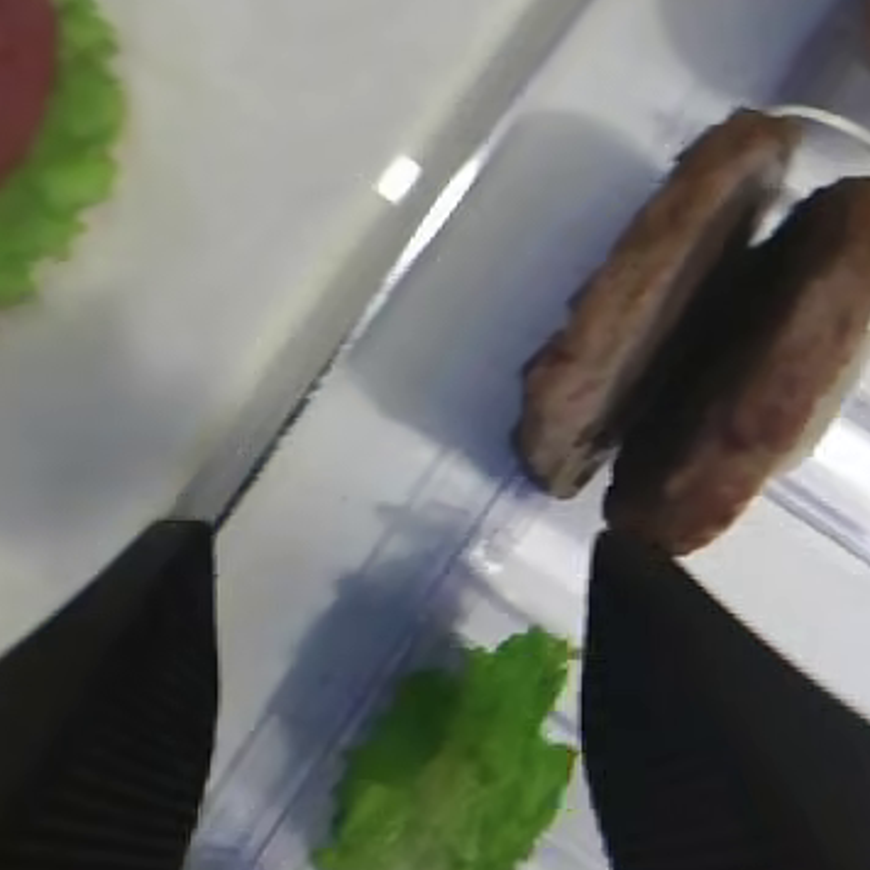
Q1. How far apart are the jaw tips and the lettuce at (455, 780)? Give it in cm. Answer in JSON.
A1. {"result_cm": 14.4}

